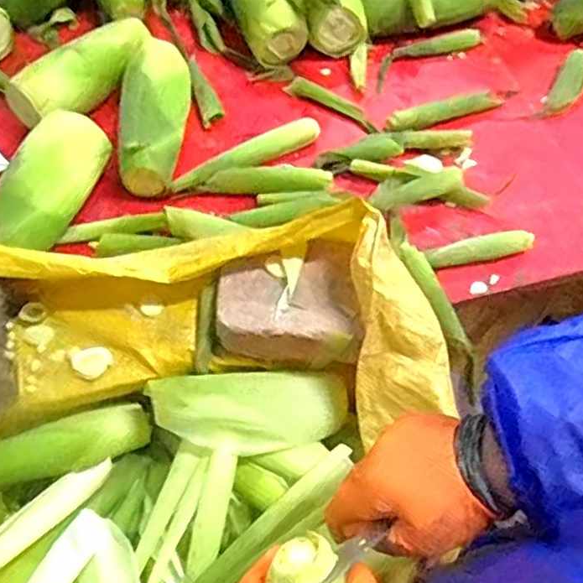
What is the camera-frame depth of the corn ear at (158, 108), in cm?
70.3
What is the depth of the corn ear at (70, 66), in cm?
72.6
